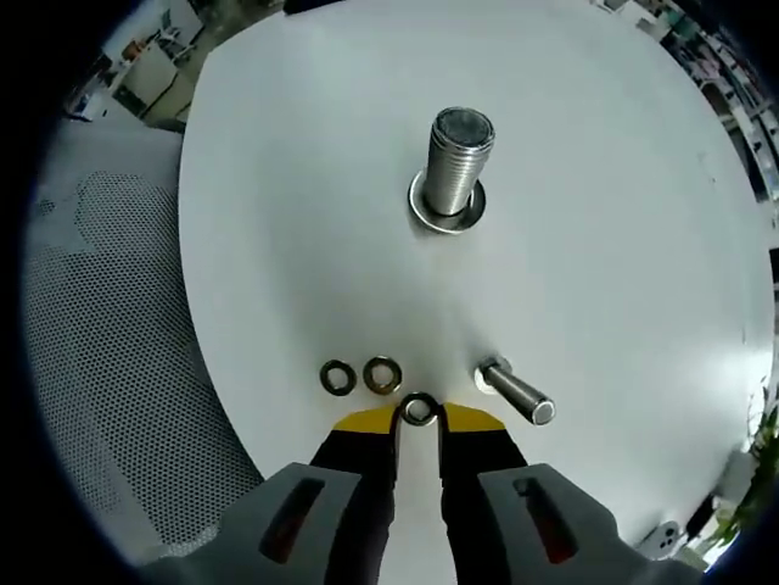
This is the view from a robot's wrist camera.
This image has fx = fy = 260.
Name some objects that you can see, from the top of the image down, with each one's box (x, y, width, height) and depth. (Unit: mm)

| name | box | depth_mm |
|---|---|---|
| large silver bolt | [422, 107, 73, 109] | 63 |
| silver metal washer | [409, 169, 77, 65] | 111 |
| large silver bolt | [475, 356, 81, 69] | 104 |

